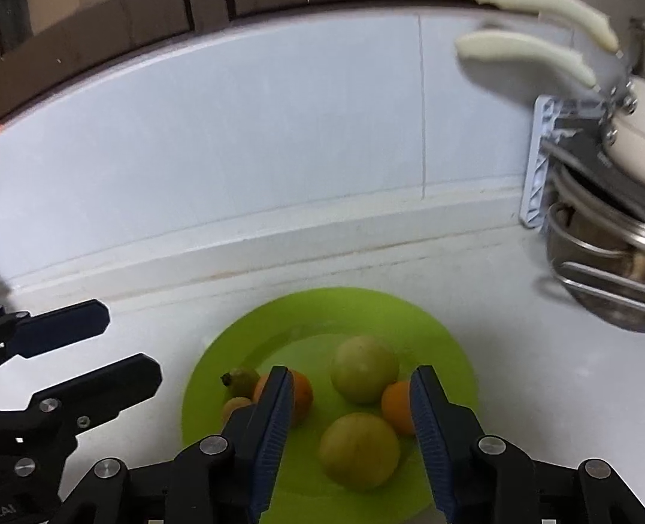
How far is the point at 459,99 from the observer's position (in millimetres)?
327

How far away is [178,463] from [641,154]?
1.110 feet

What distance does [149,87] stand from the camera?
0.29 metres

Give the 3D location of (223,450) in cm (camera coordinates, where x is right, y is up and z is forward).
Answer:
(-2.4, -4.3, 7.4)

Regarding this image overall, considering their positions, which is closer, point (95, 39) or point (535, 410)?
point (535, 410)

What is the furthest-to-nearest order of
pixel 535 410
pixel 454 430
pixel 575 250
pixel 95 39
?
1. pixel 95 39
2. pixel 575 250
3. pixel 535 410
4. pixel 454 430

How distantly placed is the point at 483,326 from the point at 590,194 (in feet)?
0.49

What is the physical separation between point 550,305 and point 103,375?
353mm

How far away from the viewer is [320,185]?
0.37 meters

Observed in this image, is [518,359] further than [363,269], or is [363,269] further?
[363,269]

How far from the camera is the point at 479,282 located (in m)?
0.34

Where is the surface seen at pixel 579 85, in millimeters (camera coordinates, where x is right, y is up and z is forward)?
(289, 209, 311)

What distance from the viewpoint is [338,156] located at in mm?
356

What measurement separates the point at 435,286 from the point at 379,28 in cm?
25.2

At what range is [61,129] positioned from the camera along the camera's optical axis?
0.29m

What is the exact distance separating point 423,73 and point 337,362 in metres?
0.27

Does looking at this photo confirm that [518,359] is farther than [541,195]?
No

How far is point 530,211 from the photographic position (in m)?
0.38

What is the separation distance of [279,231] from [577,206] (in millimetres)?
288

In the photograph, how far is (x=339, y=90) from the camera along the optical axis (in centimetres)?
31.5

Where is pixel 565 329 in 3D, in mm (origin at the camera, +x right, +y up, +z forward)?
(218, -60, 277)

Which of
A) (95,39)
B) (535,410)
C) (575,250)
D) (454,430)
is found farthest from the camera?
(95,39)

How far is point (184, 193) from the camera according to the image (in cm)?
35.8
